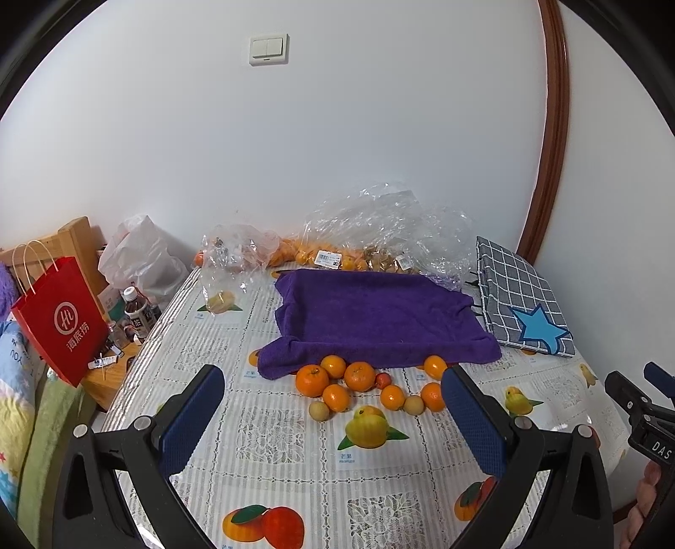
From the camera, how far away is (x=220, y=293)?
0.455 meters

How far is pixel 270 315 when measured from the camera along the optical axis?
0.447 meters

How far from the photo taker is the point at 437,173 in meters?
0.581

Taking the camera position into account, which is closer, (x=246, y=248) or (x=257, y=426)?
(x=257, y=426)

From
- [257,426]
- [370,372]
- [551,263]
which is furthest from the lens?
[551,263]

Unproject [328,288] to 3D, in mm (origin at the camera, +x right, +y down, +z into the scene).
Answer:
(-10, -7, 514)

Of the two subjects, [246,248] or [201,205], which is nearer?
[246,248]

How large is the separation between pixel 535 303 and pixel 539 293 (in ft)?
0.156

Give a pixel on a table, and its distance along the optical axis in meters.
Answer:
(270,427), 0.271 meters

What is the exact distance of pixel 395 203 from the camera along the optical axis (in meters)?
0.601

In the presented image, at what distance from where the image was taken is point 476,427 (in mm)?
73

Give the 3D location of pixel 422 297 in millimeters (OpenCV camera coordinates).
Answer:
(186, 11, 519)

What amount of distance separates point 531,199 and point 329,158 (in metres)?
0.636

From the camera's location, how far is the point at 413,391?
332 millimetres

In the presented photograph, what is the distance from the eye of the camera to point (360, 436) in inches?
10.64

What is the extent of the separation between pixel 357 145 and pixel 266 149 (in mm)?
219

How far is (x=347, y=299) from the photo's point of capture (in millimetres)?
497

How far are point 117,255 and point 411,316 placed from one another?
2.155 ft
